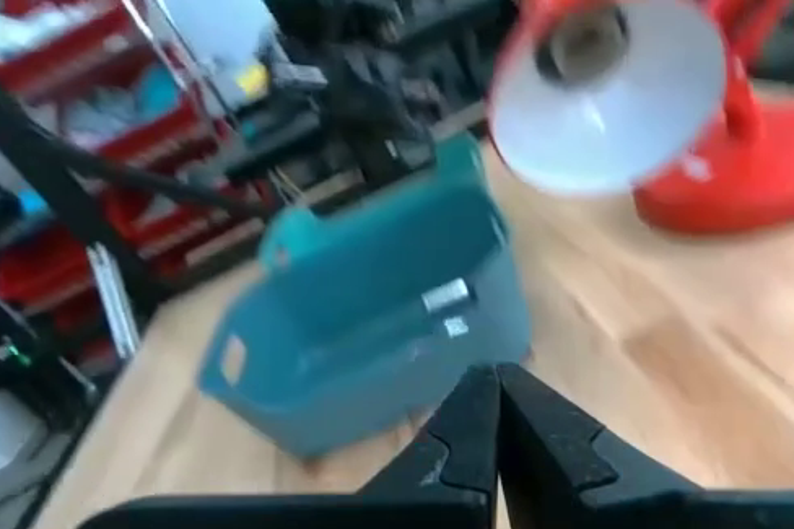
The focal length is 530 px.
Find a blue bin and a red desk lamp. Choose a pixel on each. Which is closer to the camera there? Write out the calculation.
Blue bin: at (384, 306), depth: about 42.8 cm
Red desk lamp: at (620, 74), depth: about 29.0 cm
Comparison: 29.0 < 42.8
Answer: red desk lamp
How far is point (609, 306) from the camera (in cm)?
33.7
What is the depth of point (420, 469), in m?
0.063
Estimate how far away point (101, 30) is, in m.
1.559
